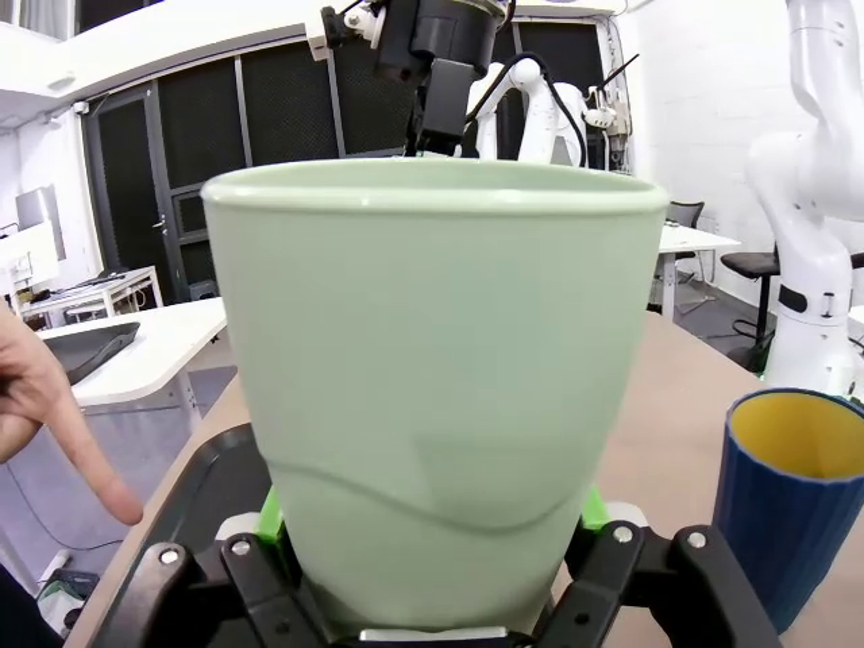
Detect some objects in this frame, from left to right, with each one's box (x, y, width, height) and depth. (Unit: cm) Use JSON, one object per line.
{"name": "black tray", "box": [45, 323, 95, 62], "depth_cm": 75.6}
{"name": "black tray", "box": [90, 424, 181, 224], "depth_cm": 38.8}
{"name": "black office chair", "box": [667, 201, 38, 60], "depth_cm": 334.9}
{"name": "blue ribbed cup", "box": [713, 389, 151, 244], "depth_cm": 13.5}
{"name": "black office chair", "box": [721, 246, 143, 127], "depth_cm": 224.3}
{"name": "black stool", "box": [721, 247, 59, 97], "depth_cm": 222.8}

